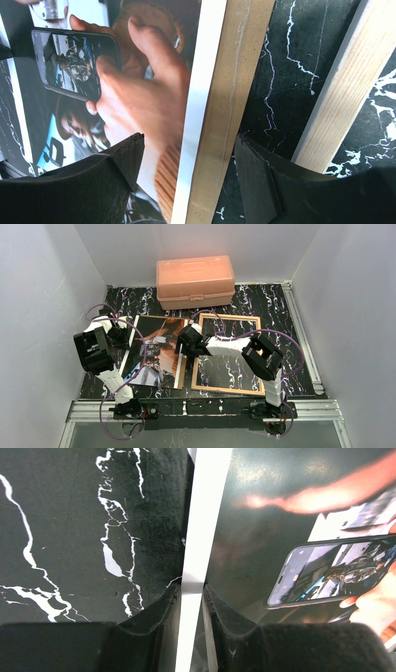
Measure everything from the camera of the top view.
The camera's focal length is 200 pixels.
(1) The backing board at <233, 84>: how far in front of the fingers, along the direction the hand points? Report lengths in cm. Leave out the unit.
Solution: 1.9
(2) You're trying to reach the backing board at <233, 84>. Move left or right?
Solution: right
